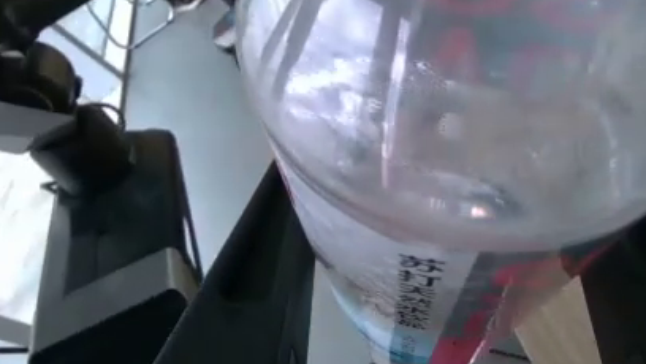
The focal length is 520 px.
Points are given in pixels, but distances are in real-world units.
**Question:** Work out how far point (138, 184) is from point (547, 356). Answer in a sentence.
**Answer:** The Euclidean distance from point (138, 184) to point (547, 356) measures 0.546 metres.

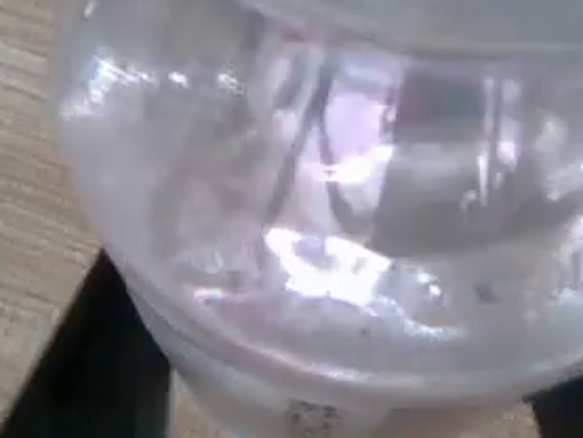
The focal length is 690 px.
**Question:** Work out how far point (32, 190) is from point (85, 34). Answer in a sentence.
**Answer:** The Euclidean distance from point (32, 190) to point (85, 34) measures 0.054 metres.

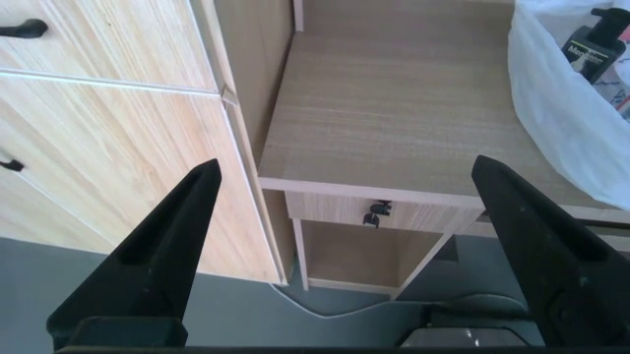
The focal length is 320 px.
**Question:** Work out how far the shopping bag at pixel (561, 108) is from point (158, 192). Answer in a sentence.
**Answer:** The Euclidean distance from the shopping bag at pixel (561, 108) to point (158, 192) measures 0.615 metres.

